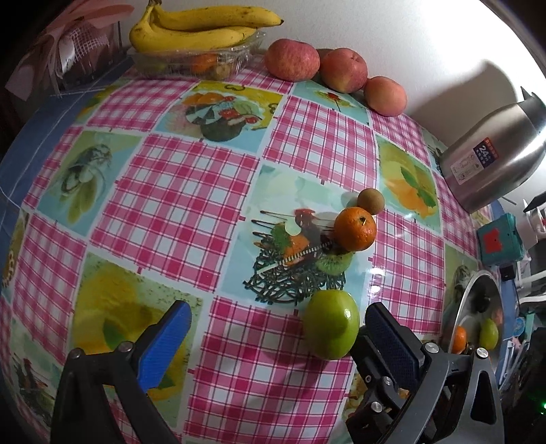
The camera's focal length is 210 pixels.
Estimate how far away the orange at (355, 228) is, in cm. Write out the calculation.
Actual size ≈ 3.5 cm
Opposite edges: (355, 206), (355, 251)
Size in the image = 251 - 206 = 45 px
Depth = focal length * actual size / size in the image = 210 * 3.5 / 45 = 16.3 cm
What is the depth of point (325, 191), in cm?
18.7
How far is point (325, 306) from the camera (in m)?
0.123
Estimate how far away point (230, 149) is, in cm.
17.8
